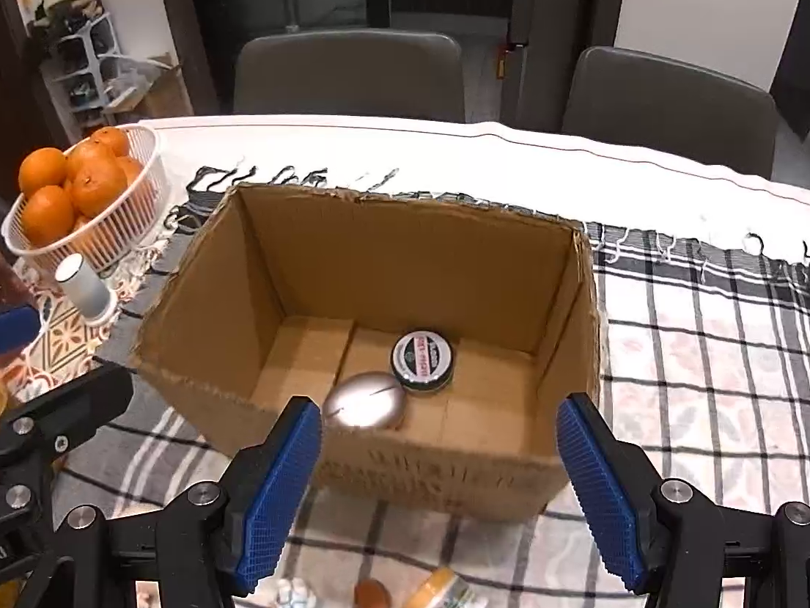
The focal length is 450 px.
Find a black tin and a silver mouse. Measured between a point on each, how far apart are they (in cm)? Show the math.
Black tin: pixel (424, 362), depth ≈ 33.9 cm
Silver mouse: pixel (366, 401), depth ≈ 31.3 cm
Difference across the image ≈ 4.7 cm
Depth difference = 33.9 - 31.3 = 2.6 cm
Total distance = √(difference across the image² + depth difference²) = √(4.7² + 2.6²) = 5.4 cm
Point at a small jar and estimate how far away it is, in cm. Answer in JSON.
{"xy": [443, 599], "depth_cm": 22.0}
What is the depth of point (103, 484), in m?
0.281
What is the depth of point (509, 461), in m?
0.170
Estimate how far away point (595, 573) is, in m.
0.256
